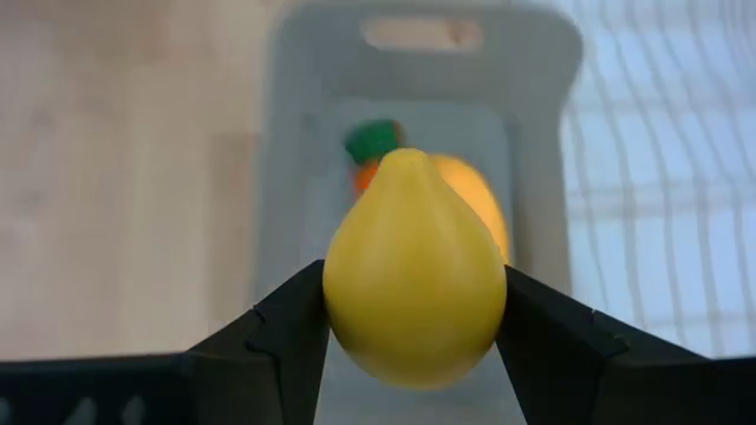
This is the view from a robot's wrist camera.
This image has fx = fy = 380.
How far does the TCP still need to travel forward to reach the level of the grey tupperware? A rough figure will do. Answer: 0.15 m.
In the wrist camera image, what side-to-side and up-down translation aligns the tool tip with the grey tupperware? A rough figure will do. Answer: 0.05 m to the right, 0.04 m up.
